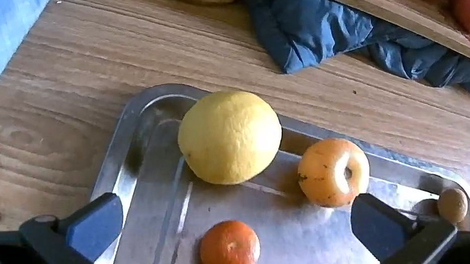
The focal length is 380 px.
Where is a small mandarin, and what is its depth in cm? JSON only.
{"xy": [230, 249], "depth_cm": 18.8}
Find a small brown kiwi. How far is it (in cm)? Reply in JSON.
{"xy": [453, 204], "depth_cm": 26.6}
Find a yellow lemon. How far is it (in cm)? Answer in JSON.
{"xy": [230, 138], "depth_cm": 20.2}
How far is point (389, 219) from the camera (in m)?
0.11
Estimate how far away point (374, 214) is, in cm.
11.4
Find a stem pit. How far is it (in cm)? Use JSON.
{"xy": [348, 171], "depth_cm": 22.8}
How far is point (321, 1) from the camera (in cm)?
29.4
